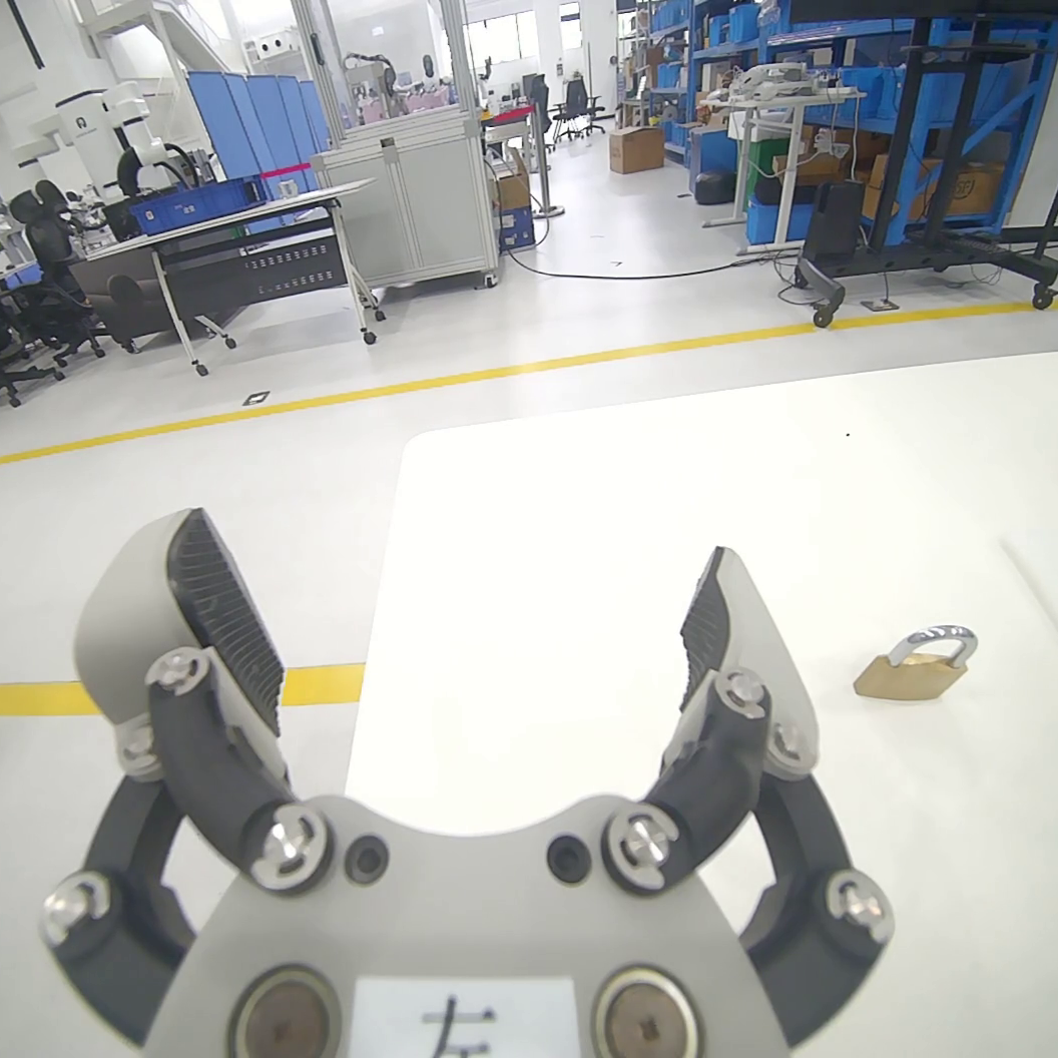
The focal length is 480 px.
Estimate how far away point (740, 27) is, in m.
3.10
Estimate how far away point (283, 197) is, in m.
2.53
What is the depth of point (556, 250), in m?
3.31
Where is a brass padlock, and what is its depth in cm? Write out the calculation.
Position in the image: (905, 673)
Edge pixels: (876, 697), (973, 632)
Apparent span = sqrt((973 - 876)^2 + (697 - 632)^2) = 117 px
Physical span ≈ 6.1 cm
Distance = focal length * physical span / apparent span = 480 * 6.1 / 117 = 25.0 cm
